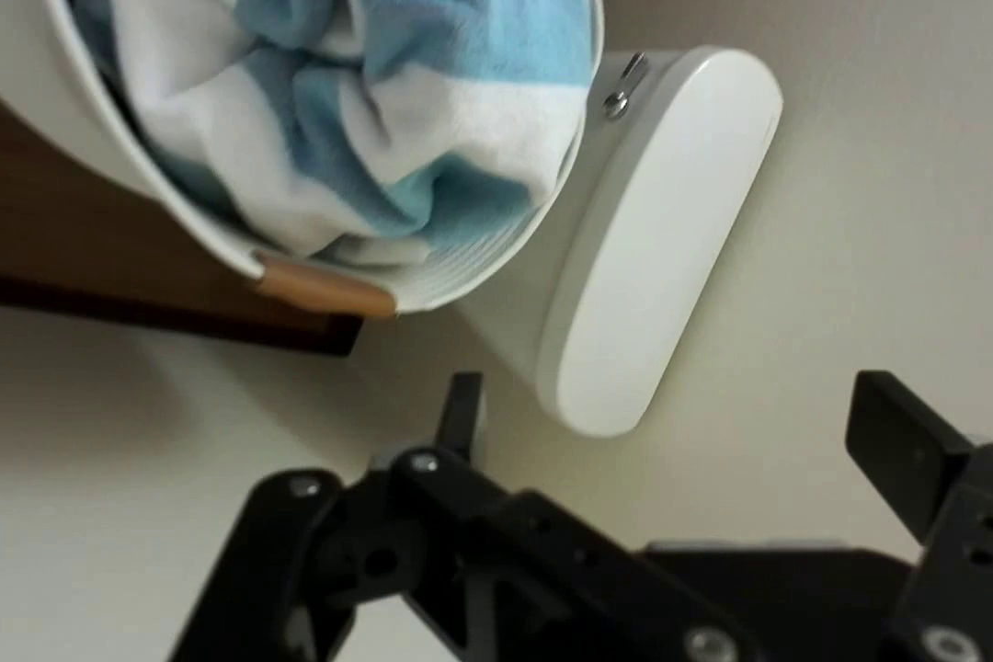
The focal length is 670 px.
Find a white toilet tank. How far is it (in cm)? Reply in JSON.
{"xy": [581, 311], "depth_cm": 75.3}
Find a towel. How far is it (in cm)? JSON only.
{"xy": [360, 122], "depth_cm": 46.5}
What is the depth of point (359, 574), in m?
0.113
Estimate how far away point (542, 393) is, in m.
0.808
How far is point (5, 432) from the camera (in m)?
0.700
